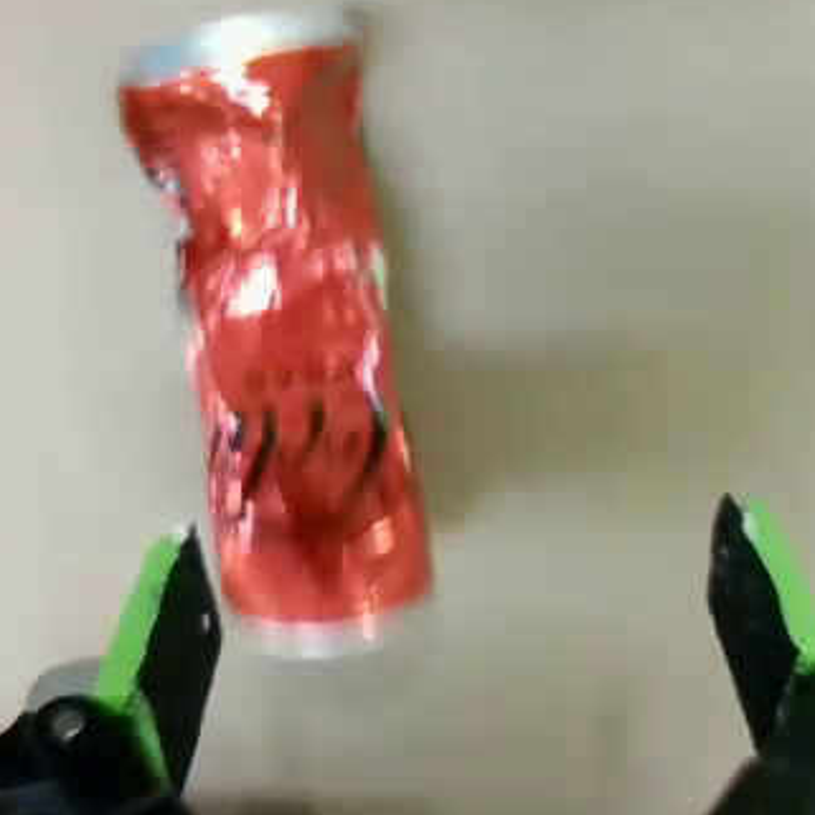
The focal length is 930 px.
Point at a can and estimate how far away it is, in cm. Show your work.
Location: (285, 463)
Edge pixels: (191, 347), (387, 320)
Size in the image = sqrt((387 - 191)^2 + (347 - 320)^2) = 198 px
True size ≈ 4.1 cm
Depth = focal length * true size / size in the image = 930 * 4.1 / 198 = 19.3 cm
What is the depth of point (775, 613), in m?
0.11
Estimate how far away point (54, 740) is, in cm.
9.4
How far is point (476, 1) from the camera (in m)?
0.21
